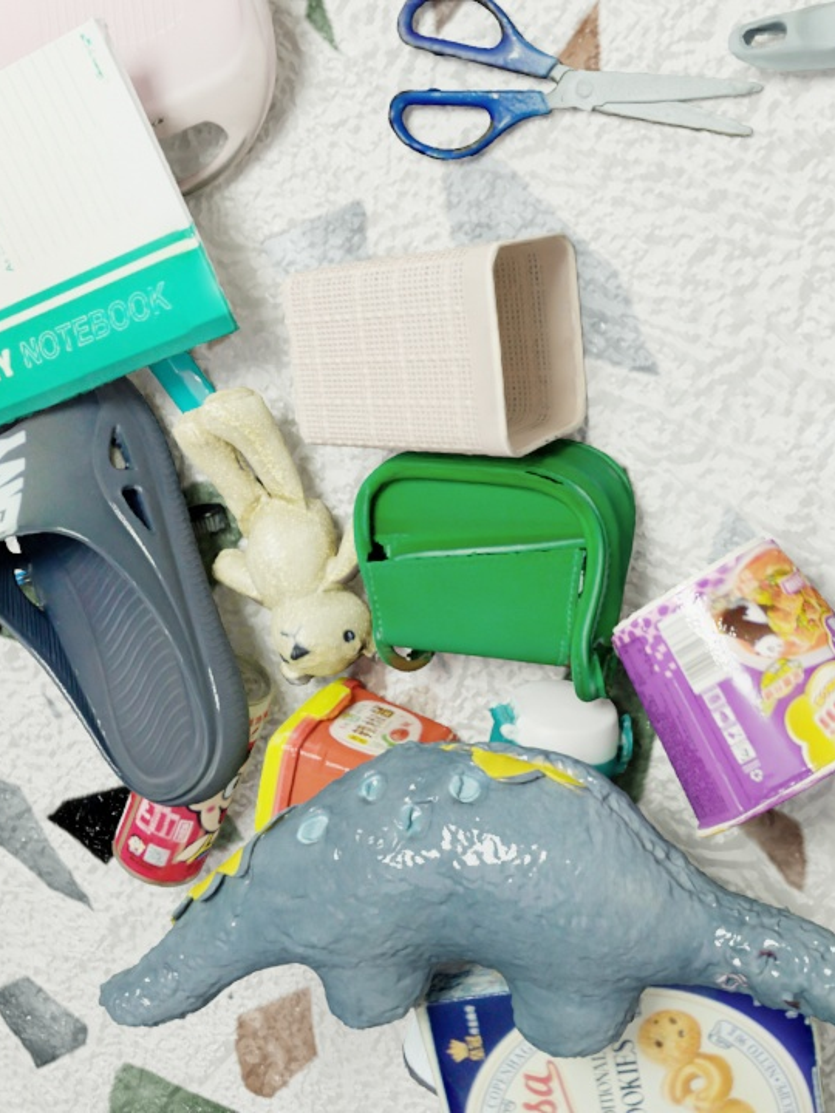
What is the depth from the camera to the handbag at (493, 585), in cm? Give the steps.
Opposite edges: (354, 544), (633, 544)
True size across the line of sight ~ 13.2 cm
Size in the image = 633 - 354 = 279 px
Focal length ~ 1420 px
Depth = focal length * true size / size in the image = 1420 * 13.2 / 279 = 67.2 cm
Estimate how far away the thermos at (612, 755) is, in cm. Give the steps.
Opposite edges: (615, 704), (404, 1062)
True size across the line of sight ~ 21.0 cm
Size in the image = sqrt((615 - 404)**2 + (1062 - 704)**2) = 416 px
Depth = focal length * true size / size in the image = 1420 * 21.0 / 416 = 71.7 cm
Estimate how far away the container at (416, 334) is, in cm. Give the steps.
Opposite edges: (287, 341), (583, 341)
True size across the line of sight ~ 13.4 cm
Size in the image = 583 - 287 = 296 px
Depth = focal length * true size / size in the image = 1420 * 13.4 / 296 = 64.3 cm
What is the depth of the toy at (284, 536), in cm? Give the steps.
Opposite edges: (186, 412), (351, 665)
True size across the line of sight ~ 15.2 cm
Size in the image = sqrt((351 - 186)**2 + (665 - 412)**2) = 302 px
Depth = focal length * true size / size in the image = 1420 * 15.2 / 302 = 71.5 cm
